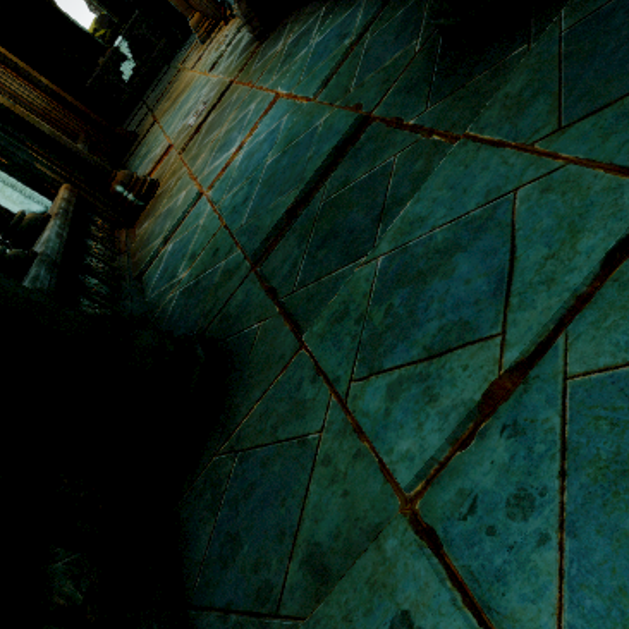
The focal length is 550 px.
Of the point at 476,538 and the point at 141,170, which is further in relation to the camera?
the point at 141,170

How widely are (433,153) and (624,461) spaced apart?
4.92 ft

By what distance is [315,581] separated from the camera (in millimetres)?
1528

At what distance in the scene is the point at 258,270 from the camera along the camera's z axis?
2920 mm

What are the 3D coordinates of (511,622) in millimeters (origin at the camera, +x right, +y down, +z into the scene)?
(391, 610, 1087)

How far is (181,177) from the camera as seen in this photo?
18.0ft

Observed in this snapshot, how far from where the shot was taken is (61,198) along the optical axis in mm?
5053

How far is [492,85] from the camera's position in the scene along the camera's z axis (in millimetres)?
2102

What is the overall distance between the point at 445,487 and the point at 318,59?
11.2ft

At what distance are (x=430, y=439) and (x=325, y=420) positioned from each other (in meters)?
0.50

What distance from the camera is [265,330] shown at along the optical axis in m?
2.50

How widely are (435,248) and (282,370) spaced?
31.6 inches

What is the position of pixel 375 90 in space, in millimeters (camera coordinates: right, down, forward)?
(329, -1209, 2935)

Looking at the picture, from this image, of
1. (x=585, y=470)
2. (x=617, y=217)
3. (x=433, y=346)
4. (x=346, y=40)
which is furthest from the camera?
(x=346, y=40)

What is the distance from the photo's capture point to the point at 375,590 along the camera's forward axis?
1314 millimetres

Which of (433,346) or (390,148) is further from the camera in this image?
(390,148)

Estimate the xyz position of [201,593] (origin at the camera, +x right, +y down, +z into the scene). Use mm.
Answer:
(-380, 944, 1886)

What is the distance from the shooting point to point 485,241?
5.37 feet

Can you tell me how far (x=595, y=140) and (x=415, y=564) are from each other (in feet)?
4.00

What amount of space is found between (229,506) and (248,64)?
5.11 meters

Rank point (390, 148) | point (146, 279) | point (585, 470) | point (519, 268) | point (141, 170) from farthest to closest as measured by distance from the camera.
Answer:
point (141, 170), point (146, 279), point (390, 148), point (519, 268), point (585, 470)

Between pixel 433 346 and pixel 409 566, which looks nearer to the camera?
pixel 409 566

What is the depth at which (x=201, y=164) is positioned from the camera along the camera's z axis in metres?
5.12
